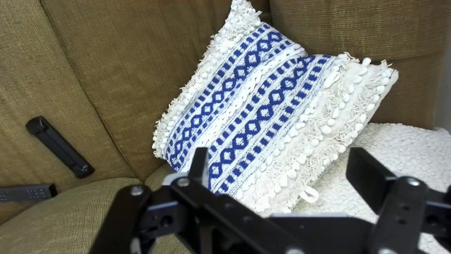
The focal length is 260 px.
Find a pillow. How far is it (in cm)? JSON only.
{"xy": [275, 105], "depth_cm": 55.2}
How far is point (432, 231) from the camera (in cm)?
11.3
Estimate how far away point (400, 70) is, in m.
0.517
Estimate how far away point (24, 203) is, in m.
0.754
